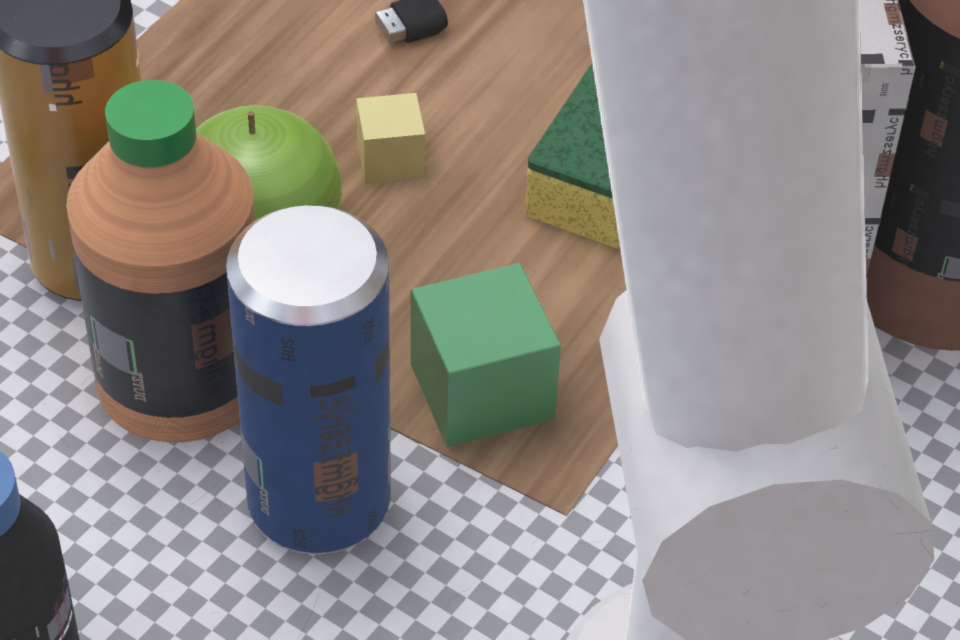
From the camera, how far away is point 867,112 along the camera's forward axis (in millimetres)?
735

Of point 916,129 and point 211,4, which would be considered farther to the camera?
point 211,4

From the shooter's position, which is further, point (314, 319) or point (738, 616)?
point (314, 319)

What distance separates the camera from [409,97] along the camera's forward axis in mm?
920

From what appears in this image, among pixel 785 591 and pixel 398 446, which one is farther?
pixel 398 446

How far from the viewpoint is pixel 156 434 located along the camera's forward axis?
82.3 centimetres

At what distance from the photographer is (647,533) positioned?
58.7cm

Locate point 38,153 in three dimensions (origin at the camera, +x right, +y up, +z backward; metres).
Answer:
(-0.164, 0.062, -0.809)

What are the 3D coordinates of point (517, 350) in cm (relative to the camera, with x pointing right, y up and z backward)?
(1.4, -1.1, -80.3)

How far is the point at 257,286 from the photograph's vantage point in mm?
701

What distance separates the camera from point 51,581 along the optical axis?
0.68 metres

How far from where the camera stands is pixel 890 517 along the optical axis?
0.58 meters

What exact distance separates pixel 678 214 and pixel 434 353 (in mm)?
309

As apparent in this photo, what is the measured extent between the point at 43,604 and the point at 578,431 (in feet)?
0.77

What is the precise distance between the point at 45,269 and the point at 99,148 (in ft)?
0.24

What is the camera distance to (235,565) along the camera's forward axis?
79.1 cm
